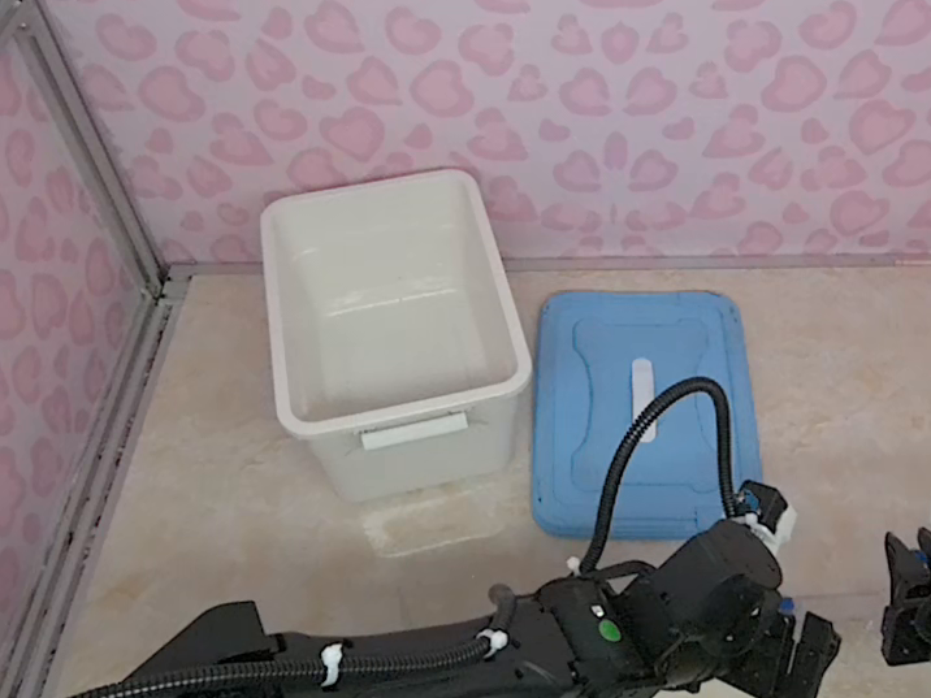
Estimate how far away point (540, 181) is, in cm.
117.7
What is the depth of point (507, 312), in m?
0.956
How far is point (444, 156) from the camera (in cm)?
114.3
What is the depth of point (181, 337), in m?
1.188
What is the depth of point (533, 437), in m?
1.055
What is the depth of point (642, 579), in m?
0.630
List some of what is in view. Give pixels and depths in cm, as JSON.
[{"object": "white plastic storage bin", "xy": [395, 342], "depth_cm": 115.4}]
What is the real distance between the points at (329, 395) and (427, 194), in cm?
25.3
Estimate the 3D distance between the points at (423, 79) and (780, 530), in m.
0.631
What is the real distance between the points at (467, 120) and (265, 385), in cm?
39.4
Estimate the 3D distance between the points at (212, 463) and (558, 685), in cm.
63.5
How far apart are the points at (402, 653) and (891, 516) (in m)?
0.658
